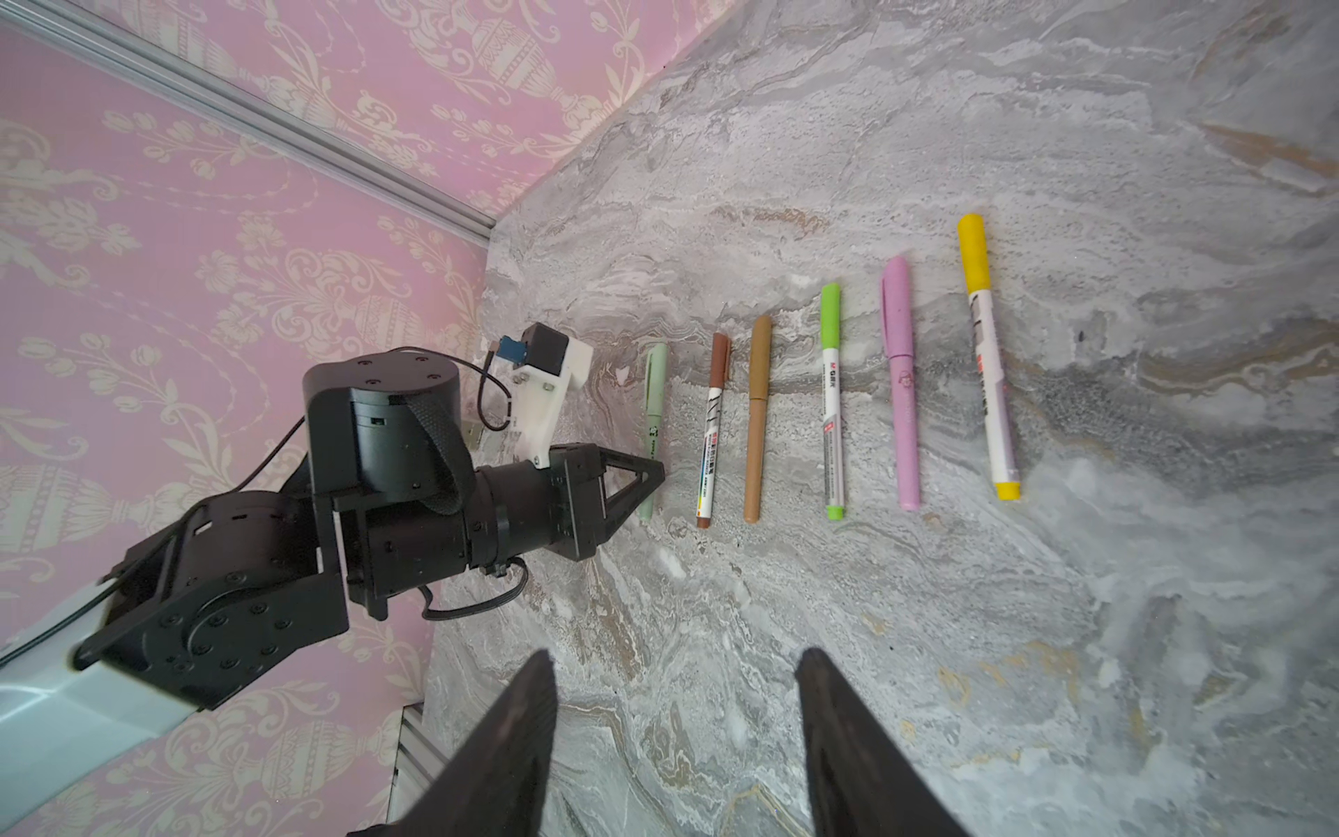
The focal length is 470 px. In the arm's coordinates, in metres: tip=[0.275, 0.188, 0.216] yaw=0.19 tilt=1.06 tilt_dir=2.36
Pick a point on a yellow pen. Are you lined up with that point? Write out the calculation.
Yellow pen: pixel (987, 363)
Spot straight below the gripper: (960, 620)
Error right in the picture ~ 0.037 m
Error up in the picture ~ 0.113 m
Picture right, in the arm's axes = (cos(yaw), sin(yaw)) = (cos(0.19), sin(0.19)) = (0.982, 0.189)
Picture up, in the arm's axes = (-sin(yaw), cos(yaw)) = (-0.189, 0.982)
Move = error right * picture right + error up * picture up = 0.037 * (0.982, 0.189) + 0.113 * (-0.189, 0.982) = (0.015, 0.118) m
New position = tip + move = (0.275, 0.188) + (0.015, 0.118) = (0.290, 0.306) m
Length of the move = sqrt(0.015**2 + 0.118**2) = 0.119 m
Lined up (within 0.02 m)? 0.119 >= 0.02, so no
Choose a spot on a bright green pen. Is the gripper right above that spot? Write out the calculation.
Bright green pen: pixel (832, 405)
Spot straight below the gripper: (960, 620)
Error right in the picture ~ -0.045 m
Error up in the picture ~ 0.114 m
Picture right, in the arm's axes = (cos(yaw), sin(yaw)) = (cos(0.19), sin(0.19)) = (0.982, 0.189)
Picture up, in the arm's axes = (-sin(yaw), cos(yaw)) = (-0.189, 0.982)
Move = error right * picture right + error up * picture up = -0.045 * (0.982, 0.189) + 0.114 * (-0.189, 0.982) = (-0.066, 0.103) m
New position = tip + move = (0.275, 0.188) + (-0.066, 0.103) = (0.209, 0.291) m
Length of the move = sqrt((-0.066)**2 + 0.103**2) = 0.122 m
Lined up (within 0.02 m)? 0.122 >= 0.02, so no
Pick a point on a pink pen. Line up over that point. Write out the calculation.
Pink pen: pixel (902, 391)
Spot straight below the gripper: (960, 620)
Error right in the picture ~ -0.005 m
Error up in the picture ~ 0.111 m
Picture right, in the arm's axes = (cos(yaw), sin(yaw)) = (cos(0.19), sin(0.19)) = (0.982, 0.189)
Picture up, in the arm's axes = (-sin(yaw), cos(yaw)) = (-0.189, 0.982)
Move = error right * picture right + error up * picture up = -0.005 * (0.982, 0.189) + 0.111 * (-0.189, 0.982) = (-0.026, 0.108) m
New position = tip + move = (0.275, 0.188) + (-0.026, 0.108) = (0.249, 0.296) m
Length of the move = sqrt((-0.026)**2 + 0.108**2) = 0.111 m
Lined up before moving (within 0.02 m)? 0.111 >= 0.02, so no
